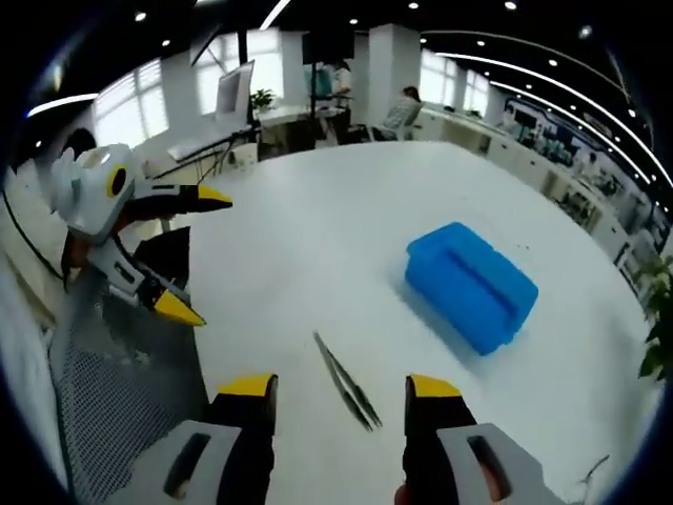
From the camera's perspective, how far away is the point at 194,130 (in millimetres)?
2656

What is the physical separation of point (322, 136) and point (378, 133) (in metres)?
0.60

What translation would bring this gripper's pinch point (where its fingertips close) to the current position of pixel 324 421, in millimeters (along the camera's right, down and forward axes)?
(-19, 81, 47)

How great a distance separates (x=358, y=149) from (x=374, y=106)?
4.05 metres

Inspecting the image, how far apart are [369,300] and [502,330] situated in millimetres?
162

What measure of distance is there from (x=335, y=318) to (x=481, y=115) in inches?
243.96

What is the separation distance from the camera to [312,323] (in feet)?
0.81

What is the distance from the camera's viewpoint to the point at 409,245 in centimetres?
26.3

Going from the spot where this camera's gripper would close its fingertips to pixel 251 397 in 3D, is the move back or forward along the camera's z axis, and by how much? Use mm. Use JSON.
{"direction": "back", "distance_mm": 49}

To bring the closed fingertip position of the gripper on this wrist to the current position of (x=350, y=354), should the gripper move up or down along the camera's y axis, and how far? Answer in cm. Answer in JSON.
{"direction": "down", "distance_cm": 2.8}

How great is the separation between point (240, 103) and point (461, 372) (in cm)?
87.7

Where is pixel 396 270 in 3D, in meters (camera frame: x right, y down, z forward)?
(0.079, 0.003, 0.303)

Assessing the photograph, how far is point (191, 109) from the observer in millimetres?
2503

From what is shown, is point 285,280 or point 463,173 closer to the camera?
point 285,280

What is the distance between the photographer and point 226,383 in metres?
0.19

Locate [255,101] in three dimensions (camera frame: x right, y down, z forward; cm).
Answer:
(-118.5, -233.3, 228.2)

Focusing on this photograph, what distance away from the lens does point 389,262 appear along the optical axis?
31.4 cm

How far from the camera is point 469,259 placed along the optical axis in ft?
0.98

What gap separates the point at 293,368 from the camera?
8.25 inches

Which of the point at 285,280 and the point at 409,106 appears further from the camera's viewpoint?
the point at 409,106

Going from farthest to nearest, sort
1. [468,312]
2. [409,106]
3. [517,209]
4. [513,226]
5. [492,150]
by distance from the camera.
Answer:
[492,150] → [409,106] → [517,209] → [513,226] → [468,312]

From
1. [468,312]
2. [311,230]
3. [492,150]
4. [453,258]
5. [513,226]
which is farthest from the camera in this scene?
[492,150]

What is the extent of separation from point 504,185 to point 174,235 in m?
1.12

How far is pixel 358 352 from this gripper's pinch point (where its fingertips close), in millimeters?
102

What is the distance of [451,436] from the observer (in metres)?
0.05

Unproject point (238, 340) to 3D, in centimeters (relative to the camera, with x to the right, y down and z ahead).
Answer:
(-11.7, 8.3, 22.9)

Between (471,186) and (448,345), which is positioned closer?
(448,345)
